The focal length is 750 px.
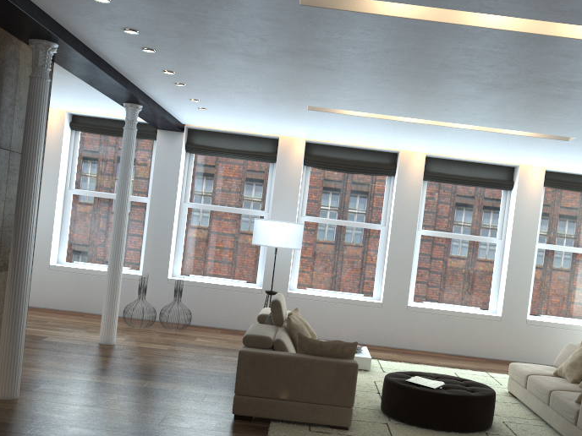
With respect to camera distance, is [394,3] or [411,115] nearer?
[394,3]

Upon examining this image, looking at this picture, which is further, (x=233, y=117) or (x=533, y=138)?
(x=233, y=117)

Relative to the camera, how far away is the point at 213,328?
11396 mm

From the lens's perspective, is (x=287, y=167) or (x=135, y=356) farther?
(x=287, y=167)

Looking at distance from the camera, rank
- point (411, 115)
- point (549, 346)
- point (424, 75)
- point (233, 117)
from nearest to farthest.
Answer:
point (424, 75) → point (411, 115) → point (233, 117) → point (549, 346)

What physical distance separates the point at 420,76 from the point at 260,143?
228 inches

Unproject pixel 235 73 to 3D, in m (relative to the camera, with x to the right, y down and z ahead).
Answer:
(-0.50, -1.33, 7.00)

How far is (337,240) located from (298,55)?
6009 mm

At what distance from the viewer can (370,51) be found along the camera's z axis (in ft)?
18.2

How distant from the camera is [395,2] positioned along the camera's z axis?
4.35 metres

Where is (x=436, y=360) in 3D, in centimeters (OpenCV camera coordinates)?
(209, 204, 1059)

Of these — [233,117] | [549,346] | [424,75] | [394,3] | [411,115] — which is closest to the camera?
[394,3]

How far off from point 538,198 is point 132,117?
6.13 metres

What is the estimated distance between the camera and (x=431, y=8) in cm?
462

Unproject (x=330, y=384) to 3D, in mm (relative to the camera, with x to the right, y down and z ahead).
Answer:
(326, 1384, 6147)

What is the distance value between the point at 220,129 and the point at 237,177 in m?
0.81

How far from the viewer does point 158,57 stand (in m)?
6.73

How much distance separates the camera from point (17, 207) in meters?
6.15

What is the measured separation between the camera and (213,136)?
11764 mm

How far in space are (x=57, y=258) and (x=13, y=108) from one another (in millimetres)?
5885

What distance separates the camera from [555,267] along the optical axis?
11595 millimetres

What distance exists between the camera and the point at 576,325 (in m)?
11.2

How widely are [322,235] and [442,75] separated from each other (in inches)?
233
